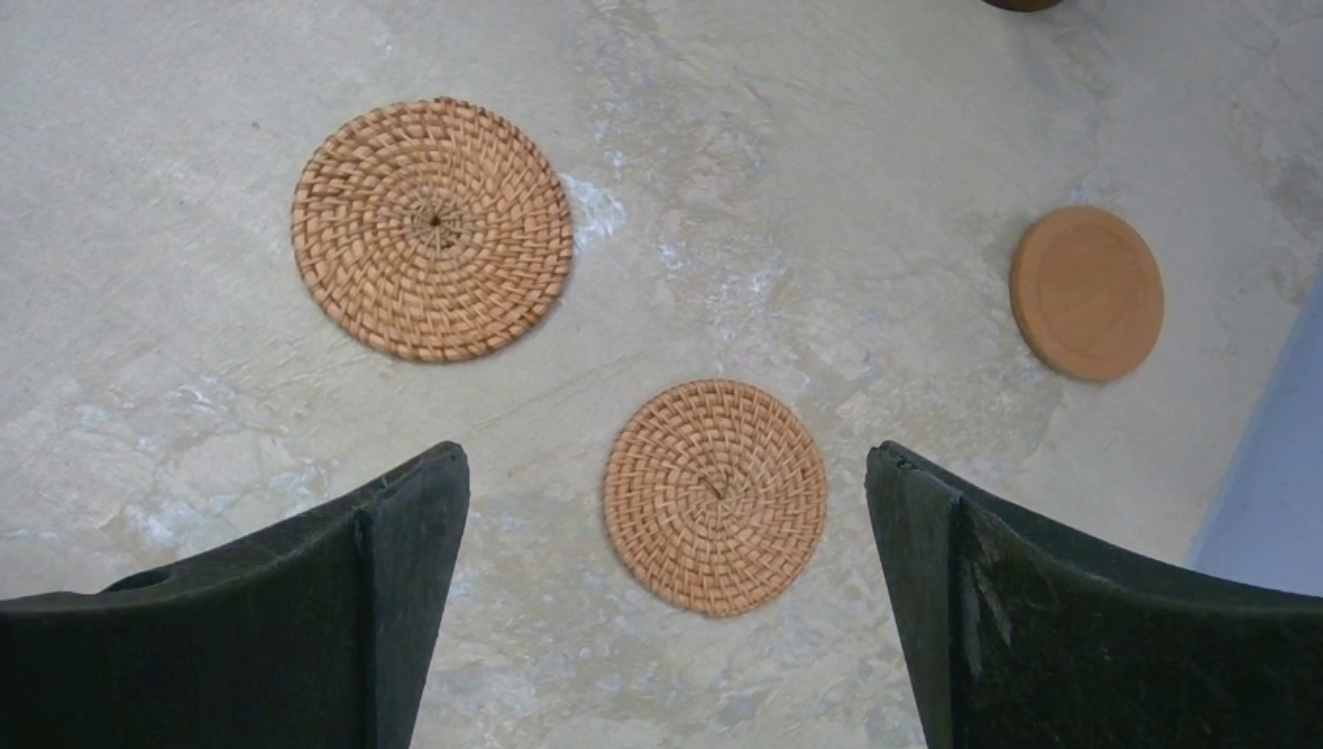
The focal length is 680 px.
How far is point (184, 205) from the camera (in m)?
0.25
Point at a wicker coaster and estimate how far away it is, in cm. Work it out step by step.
Location: (434, 237)
Endpoints: (292, 229), (570, 229)
Size in pixels = 570 - 292 = 278 px
Physical size ≈ 10.6 cm
Distance = focal length * physical size / size in pixels = 680 * 10.6 / 278 = 25.9 cm
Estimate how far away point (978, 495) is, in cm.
10.9
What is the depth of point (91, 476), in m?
0.24
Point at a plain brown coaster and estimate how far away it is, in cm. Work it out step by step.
Location: (1086, 280)
Endpoints: (1072, 208), (1101, 381)
Size in pixels = sqrt((1101 - 1072)^2 + (381 - 208)^2) = 175 px
Physical size ≈ 8.8 cm
Distance = focal length * physical size / size in pixels = 680 * 8.8 / 175 = 34.2 cm
